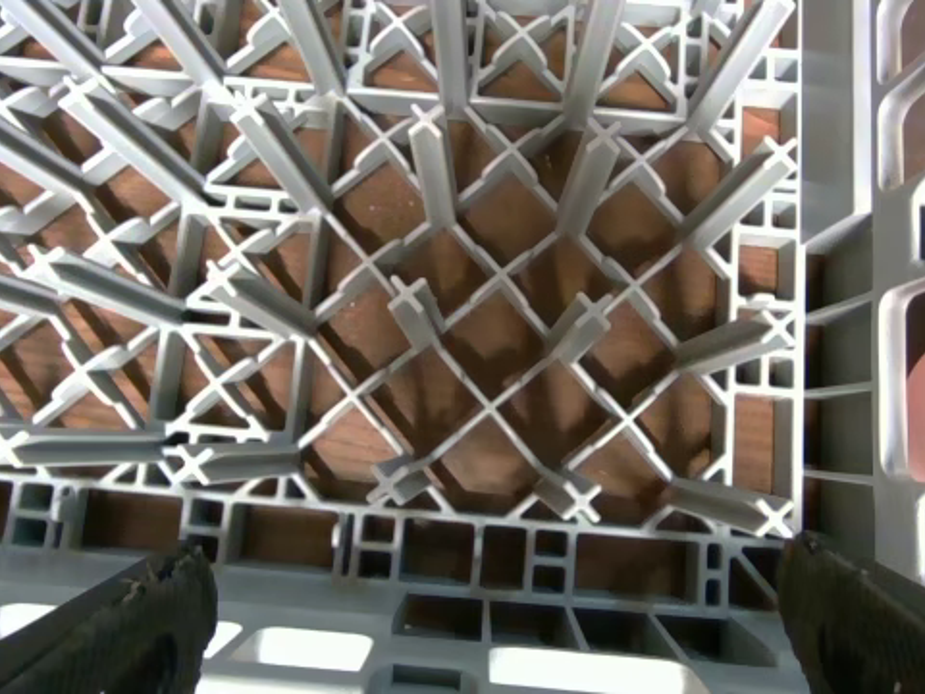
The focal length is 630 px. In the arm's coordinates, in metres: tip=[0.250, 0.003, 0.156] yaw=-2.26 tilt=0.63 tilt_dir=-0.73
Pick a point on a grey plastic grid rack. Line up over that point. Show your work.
Grey plastic grid rack: at (821, 199)
Going straight down, the gripper lands at: (475, 498)
Error right in the image ≈ 0.137 m
Error up in the image ≈ 0.120 m
Image right, in the arm's axes = (cos(yaw), sin(yaw)) = (cos(-2.26), sin(-2.26)) = (-0.636, -0.772)
Image up, in the arm's axes = (-sin(yaw), cos(yaw)) = (0.772, -0.636)
Move = error right * image right + error up * image up = 0.137 * (-0.636, -0.772) + 0.120 * (0.772, -0.636) = (0.006, -0.182) m
Target = tip + move = (0.250, 0.003) + (0.006, -0.182) = (0.256, -0.179) m
Length of the move = sqrt(0.006^2 + (-0.182)^2) = 0.182 m
Lined up before moving (within 0.02 m)? 0.182 >= 0.02, so no
